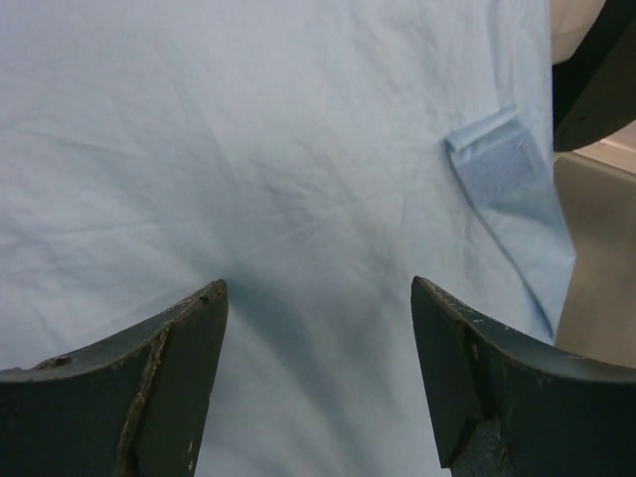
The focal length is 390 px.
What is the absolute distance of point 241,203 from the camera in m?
0.15

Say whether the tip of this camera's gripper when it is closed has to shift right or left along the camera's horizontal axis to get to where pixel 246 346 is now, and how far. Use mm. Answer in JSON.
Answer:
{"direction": "left", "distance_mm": 30}

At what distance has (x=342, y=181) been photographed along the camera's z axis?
154 mm

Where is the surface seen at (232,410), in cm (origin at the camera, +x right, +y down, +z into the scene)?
(-3.8, 7.1, 16.0)

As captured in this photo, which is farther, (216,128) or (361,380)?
(361,380)

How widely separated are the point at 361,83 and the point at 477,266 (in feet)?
0.30

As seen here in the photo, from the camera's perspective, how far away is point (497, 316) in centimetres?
17.3

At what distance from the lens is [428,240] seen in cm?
16.4

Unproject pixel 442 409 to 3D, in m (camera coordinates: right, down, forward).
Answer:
(0.034, 0.049, 0.112)

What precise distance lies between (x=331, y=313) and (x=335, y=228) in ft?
0.12

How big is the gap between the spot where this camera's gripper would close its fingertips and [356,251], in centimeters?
2.3

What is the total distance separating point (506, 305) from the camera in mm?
173

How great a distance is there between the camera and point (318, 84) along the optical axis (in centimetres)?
15.1

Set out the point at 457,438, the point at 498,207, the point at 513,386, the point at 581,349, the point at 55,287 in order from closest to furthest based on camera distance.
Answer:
1. the point at 513,386
2. the point at 457,438
3. the point at 55,287
4. the point at 498,207
5. the point at 581,349

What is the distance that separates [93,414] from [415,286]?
10.9 centimetres

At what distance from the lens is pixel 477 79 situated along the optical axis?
0.15 metres

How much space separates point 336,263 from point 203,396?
0.226 feet

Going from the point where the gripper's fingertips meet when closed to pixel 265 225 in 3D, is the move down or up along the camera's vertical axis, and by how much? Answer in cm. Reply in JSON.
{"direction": "up", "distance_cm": 2.5}

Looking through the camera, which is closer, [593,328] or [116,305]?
[116,305]

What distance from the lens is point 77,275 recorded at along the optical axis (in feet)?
0.47

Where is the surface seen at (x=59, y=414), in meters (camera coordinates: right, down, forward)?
(-0.038, 0.025, 0.055)

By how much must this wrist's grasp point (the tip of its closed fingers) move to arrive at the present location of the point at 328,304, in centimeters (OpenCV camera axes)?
(0.4, 0.7, 1.1)

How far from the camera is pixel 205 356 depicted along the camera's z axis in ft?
0.40

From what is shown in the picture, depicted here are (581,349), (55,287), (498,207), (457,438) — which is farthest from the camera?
(581,349)

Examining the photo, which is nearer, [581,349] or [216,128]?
[216,128]
